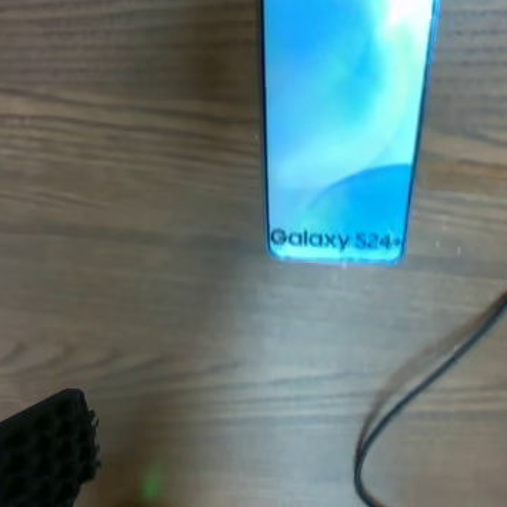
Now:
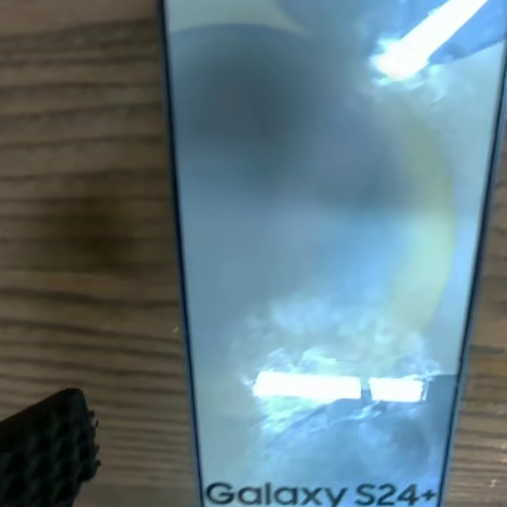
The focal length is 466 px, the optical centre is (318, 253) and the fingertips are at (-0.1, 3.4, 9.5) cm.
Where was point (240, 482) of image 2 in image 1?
[290, 229]
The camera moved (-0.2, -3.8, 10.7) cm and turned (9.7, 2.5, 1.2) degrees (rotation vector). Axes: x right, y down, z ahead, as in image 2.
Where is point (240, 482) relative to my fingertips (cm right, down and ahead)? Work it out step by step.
Match in image 1: (290, 229)
Lens distortion: small
With the camera's turn undone = (290, 229) rotated by (-9.7, -2.5, -1.2) degrees = (270, 309)
Shift in y = 309 - 482 = -173 px
Pixels from centre = 309 - 253 = 56 px
Depth = (focal length * move down - pixels from centre * move ahead) / shift = (466 * (-3.8) - 56 * 10.7) / (-173) = (-1770.8 - 599.2) / (-173) = -2370 / (-173) = 13.7 cm
Right of the camera = (x - centre x) * depth / focal length = (240 - 318) * 13.7 / 466 = -2.3 cm
Down from the camera = (y - centre y) * depth / focal length = (482 - 253) * 13.7 / 466 = 6.7 cm
Offset = (right, down, depth) - fingertips = (-2.3, 6.7, 13.7) - (-0.1, 3.4, 9.5) = (-2.2, 3.3, 4.2) cm
Would the fingertips close on that exact spot? no
